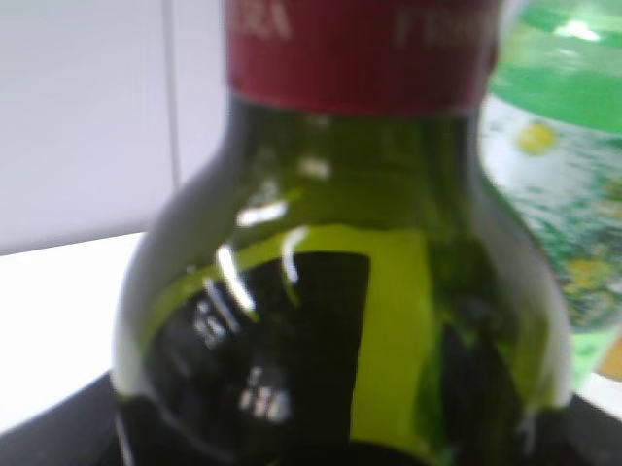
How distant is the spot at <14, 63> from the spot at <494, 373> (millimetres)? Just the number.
289

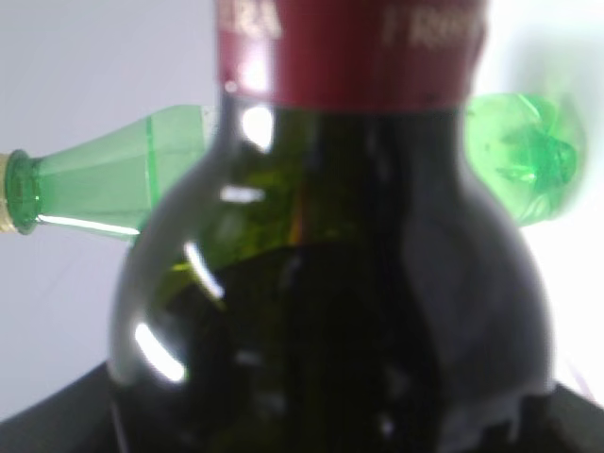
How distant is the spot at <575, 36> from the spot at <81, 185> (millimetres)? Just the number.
181

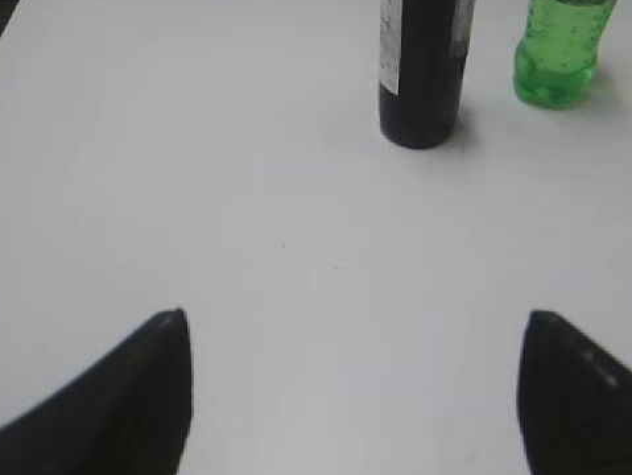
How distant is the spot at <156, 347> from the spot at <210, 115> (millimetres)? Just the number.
406

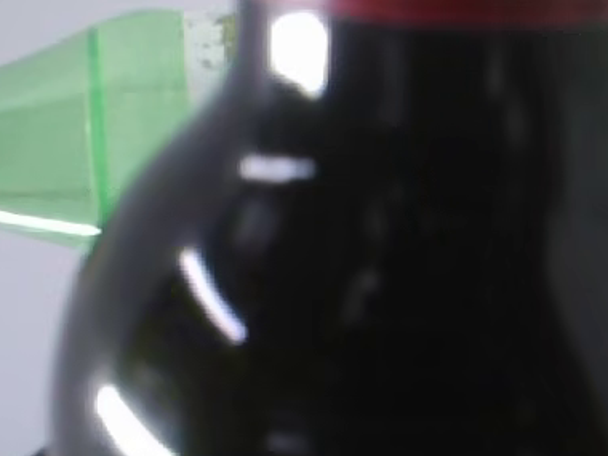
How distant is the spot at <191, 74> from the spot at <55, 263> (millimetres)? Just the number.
311

